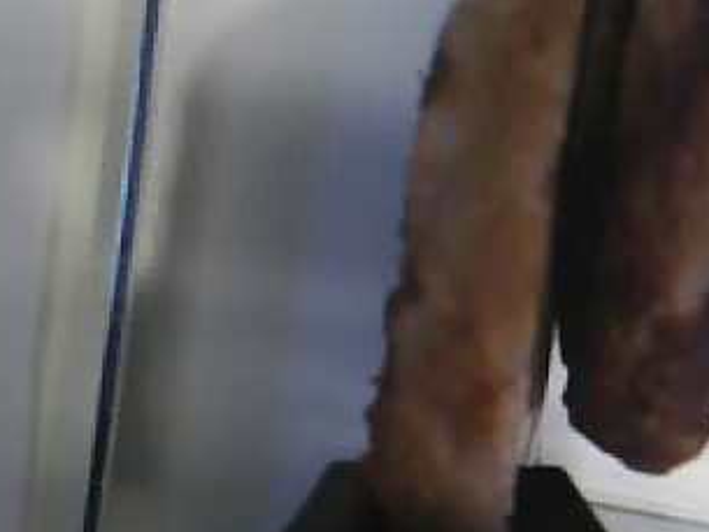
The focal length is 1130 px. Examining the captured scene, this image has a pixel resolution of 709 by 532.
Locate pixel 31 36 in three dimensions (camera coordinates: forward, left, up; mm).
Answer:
(199, 54, 39)

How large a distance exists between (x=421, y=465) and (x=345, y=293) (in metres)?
0.095

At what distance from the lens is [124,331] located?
0.682 feet

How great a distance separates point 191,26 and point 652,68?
11.5cm

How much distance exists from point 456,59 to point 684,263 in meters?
0.028

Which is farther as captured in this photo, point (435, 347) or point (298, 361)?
point (298, 361)

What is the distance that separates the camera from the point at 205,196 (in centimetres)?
20.2

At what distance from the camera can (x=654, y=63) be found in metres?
0.098

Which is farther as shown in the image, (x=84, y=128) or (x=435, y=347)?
(x=84, y=128)

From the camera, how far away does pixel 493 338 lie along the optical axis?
4.05 inches

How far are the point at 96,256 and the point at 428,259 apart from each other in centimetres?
11.2

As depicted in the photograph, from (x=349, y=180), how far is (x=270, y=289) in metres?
0.024

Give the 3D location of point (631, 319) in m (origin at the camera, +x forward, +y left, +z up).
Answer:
(0.104, -0.026, -0.005)

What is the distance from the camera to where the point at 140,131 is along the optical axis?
20.1 centimetres

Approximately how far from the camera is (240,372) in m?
0.207

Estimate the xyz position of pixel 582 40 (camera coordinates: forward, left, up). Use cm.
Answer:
(10.6, -2.1, 2.1)

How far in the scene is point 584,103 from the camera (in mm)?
109

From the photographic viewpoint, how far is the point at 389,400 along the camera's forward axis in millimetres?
110

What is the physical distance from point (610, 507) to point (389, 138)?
77mm

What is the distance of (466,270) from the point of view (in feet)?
0.339

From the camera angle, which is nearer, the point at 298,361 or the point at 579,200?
the point at 579,200
